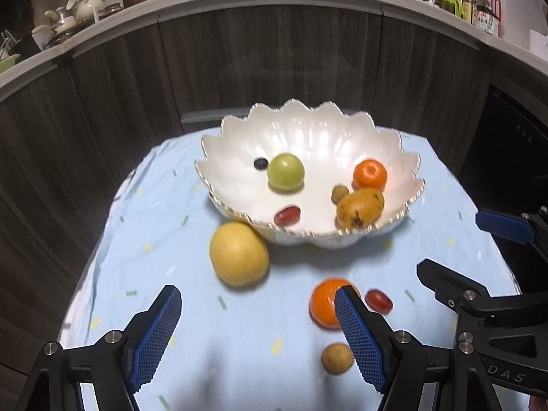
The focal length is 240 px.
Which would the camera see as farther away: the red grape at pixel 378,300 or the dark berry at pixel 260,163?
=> dark berry
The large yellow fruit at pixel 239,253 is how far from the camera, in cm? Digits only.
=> 20.6
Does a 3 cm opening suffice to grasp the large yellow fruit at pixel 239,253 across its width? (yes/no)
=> No
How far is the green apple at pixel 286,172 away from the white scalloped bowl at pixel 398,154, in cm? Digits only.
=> 16.5
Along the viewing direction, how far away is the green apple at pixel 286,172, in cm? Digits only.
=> 28.9
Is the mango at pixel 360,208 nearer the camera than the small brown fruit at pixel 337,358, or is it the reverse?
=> small brown fruit
